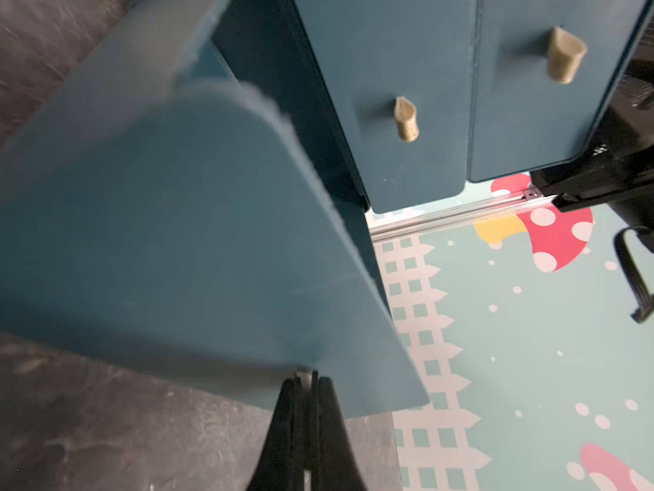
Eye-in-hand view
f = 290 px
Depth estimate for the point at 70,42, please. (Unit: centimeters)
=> ~9.8cm
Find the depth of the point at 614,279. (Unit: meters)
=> ~0.630m
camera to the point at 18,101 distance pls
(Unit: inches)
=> ~3.1in
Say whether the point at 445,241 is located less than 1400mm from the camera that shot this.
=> yes
